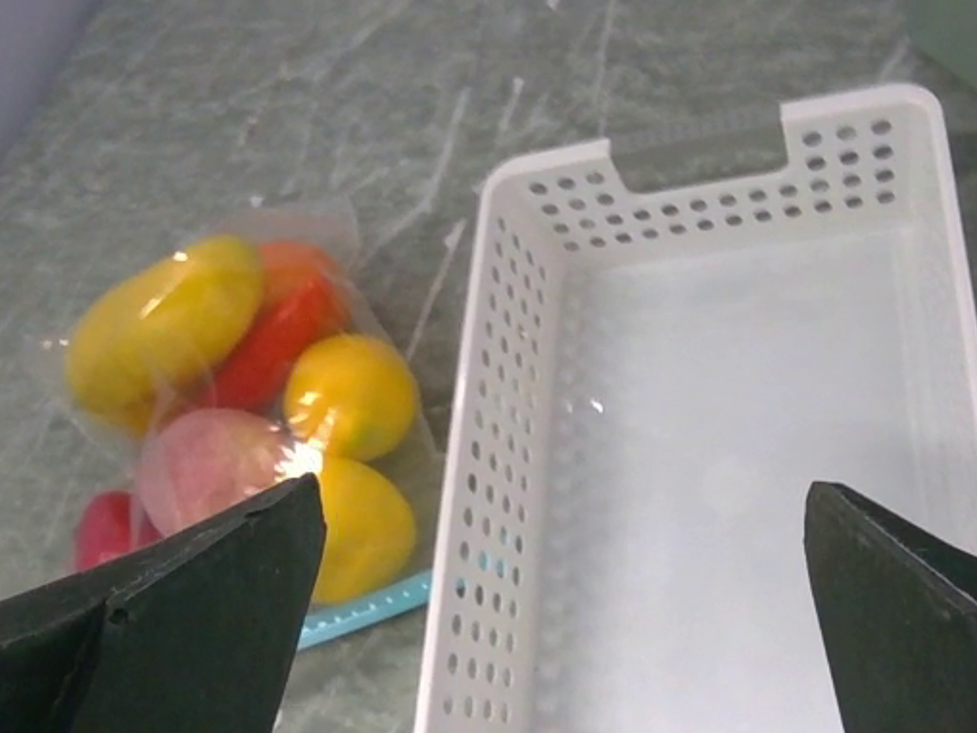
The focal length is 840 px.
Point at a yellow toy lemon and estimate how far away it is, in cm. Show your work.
Pixel: (352, 388)
Edge pixels: (289, 384), (417, 409)
Span in pixels = √((417 − 289)² + (409 − 384)²) = 130 px
Actual span ≈ 6.5 cm
Distance = focal length × actual span / span in pixels = 840 × 6.5 / 130 = 42.0 cm
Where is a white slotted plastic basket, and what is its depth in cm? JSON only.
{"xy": [720, 327], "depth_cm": 42.8}
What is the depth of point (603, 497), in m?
0.410
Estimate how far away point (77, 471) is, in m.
0.543
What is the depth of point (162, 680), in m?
0.095
